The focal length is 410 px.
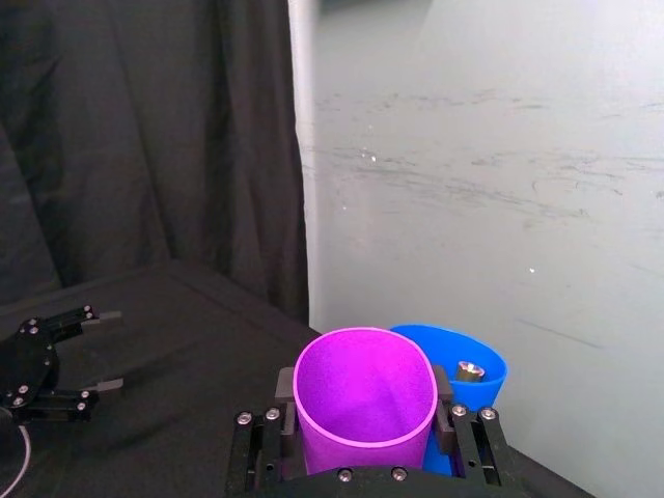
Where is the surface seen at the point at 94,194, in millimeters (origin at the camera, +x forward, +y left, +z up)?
(728, 424, 99)

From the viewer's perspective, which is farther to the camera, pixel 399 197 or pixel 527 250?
pixel 399 197

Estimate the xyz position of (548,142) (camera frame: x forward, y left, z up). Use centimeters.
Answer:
(54.9, -29.4, 14.5)

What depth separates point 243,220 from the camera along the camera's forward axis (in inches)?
35.57

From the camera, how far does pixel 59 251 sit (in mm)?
717

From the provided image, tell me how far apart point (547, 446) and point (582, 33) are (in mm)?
625

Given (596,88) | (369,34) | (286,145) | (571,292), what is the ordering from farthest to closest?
(286,145) → (369,34) → (571,292) → (596,88)

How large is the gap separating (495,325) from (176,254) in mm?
634

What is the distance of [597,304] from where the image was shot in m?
0.560

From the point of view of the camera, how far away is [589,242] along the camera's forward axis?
1.788ft

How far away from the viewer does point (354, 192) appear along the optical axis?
0.854 meters

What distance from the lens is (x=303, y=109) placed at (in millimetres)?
876

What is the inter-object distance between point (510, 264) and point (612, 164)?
0.199 m

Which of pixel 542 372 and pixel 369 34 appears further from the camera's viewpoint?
pixel 369 34

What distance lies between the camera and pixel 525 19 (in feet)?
1.731

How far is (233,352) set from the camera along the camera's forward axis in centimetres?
52.8

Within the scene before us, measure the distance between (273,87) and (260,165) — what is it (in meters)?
0.160

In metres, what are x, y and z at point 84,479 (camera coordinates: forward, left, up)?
(0.355, 0.216, -0.202)

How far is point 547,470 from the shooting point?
1.133 feet

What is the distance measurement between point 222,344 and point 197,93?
1.609 ft

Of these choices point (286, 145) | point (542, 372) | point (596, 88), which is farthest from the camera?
point (286, 145)

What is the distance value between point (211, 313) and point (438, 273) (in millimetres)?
405

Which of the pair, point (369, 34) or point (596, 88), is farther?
point (369, 34)
